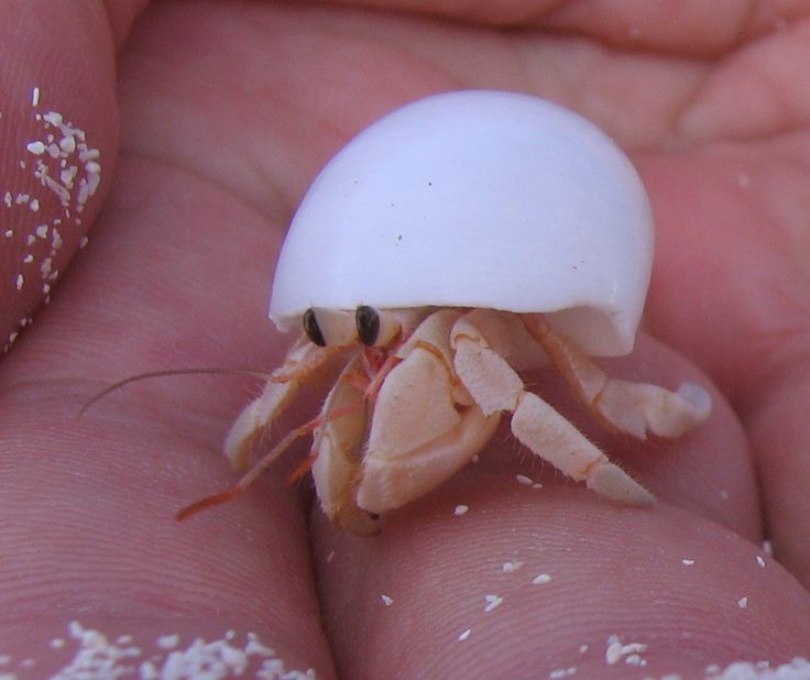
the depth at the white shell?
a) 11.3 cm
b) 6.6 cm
b

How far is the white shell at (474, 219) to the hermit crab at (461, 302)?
0.3 cm.

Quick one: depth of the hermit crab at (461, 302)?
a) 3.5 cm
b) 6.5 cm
b

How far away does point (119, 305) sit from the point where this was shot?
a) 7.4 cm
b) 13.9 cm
a

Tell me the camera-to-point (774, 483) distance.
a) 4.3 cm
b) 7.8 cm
b

